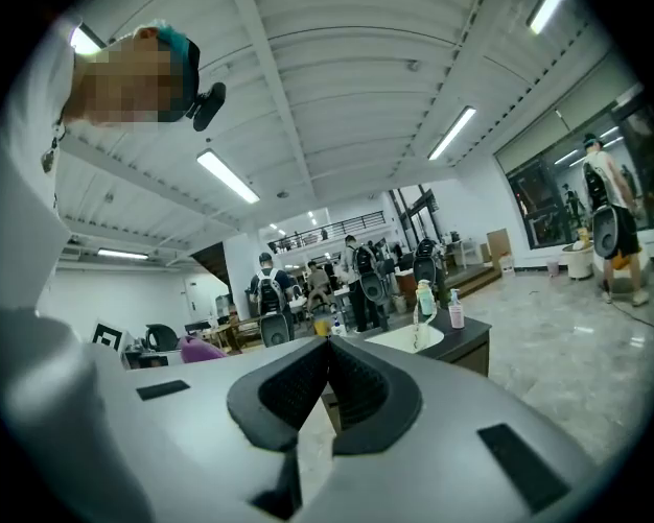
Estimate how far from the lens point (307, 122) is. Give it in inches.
approximately 56.8 in

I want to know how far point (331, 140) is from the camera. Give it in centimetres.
approximately 182.0 cm

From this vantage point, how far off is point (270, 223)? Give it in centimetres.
approximately 330.6 cm

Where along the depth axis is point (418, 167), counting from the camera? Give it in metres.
approximately 2.931 m

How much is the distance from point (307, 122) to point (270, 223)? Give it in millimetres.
approximately 2264 mm

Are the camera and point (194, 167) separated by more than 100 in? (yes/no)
no

